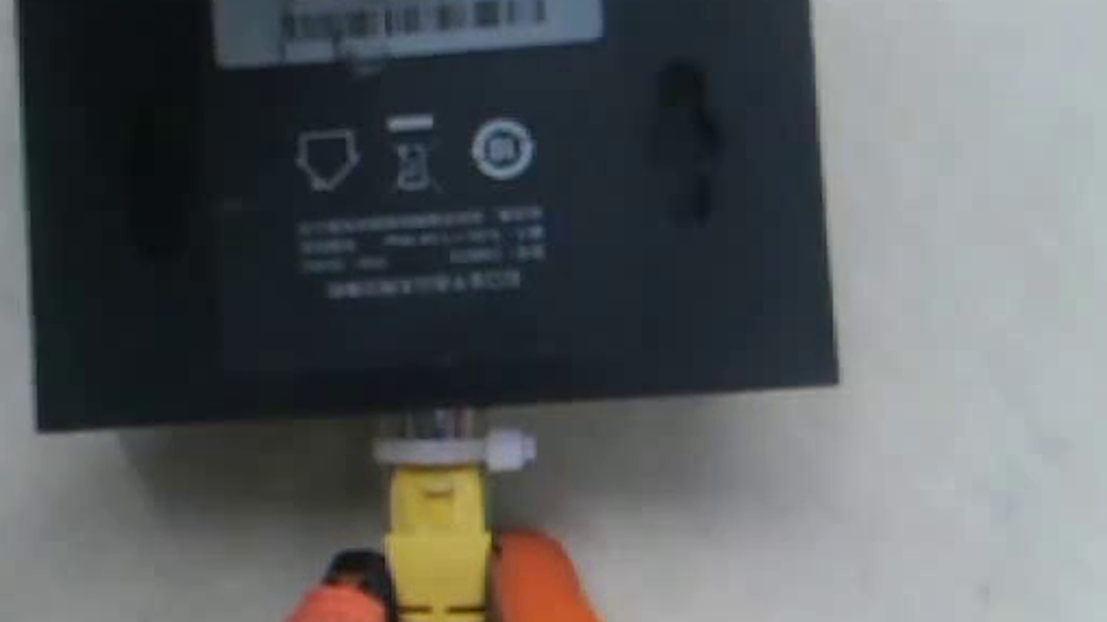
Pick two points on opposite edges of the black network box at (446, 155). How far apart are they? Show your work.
True size ~ 8.3 cm
Edge pixels: (30, 182), (815, 132)
Size in pixels = sqrt((815 - 30)**2 + (182 - 132)**2) = 787 px
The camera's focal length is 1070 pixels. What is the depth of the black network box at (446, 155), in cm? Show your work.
Distance from the camera = focal length * true size / size in pixels = 1070 * 8.3 / 787 = 11.3 cm
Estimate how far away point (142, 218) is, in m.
0.11
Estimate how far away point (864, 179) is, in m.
0.14
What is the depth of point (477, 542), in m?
0.12
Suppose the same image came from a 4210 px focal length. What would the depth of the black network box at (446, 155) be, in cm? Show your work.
Distance from the camera = focal length * true size / size in pixels = 4210 * 8.3 / 787 = 44.4 cm
